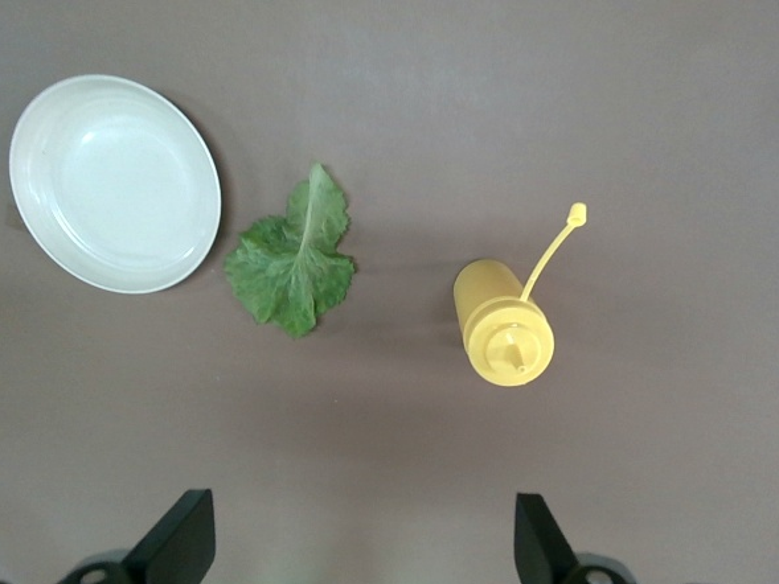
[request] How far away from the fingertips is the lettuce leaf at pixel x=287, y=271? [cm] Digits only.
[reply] 37.3
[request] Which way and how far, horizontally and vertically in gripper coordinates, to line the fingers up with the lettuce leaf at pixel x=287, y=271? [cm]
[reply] 10.1 left; 6.7 up
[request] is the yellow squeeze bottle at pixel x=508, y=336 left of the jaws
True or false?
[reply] false
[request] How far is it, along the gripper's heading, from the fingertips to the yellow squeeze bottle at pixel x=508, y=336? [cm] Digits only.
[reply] 19.6
